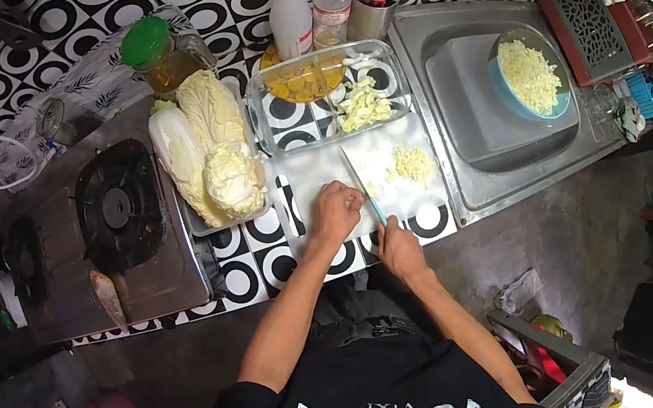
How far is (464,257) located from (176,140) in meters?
1.389

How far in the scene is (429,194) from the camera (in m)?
0.560

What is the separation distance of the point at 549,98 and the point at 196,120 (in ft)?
2.236

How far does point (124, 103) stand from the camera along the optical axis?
542 millimetres

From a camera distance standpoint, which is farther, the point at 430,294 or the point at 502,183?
the point at 502,183

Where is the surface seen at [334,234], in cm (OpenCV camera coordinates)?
(1.2, 5.0, 47.8)

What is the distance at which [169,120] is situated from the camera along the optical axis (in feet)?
1.261

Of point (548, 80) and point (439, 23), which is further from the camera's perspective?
point (439, 23)

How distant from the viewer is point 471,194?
0.557 m

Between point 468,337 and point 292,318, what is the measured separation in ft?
0.808

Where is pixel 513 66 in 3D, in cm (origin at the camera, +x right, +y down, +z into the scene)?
(37.7, -28.5, 46.6)

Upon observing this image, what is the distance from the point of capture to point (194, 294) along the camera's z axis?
44.2 cm

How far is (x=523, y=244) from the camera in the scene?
136.2 cm

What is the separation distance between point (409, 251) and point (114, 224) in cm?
54.1

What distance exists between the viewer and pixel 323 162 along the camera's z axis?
0.560 metres

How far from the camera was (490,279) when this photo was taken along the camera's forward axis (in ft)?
4.470

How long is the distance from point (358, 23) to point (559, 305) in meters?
1.944

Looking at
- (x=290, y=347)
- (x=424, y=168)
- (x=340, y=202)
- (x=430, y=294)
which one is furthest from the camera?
(x=424, y=168)

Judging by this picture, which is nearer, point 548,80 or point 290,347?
point 290,347

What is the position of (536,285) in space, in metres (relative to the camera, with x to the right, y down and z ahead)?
(1.213, 0.495, 1.357)

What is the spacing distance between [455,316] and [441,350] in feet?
0.186

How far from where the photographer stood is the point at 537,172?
0.554 meters

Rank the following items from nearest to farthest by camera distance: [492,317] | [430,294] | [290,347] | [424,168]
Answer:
[290,347] → [430,294] → [424,168] → [492,317]
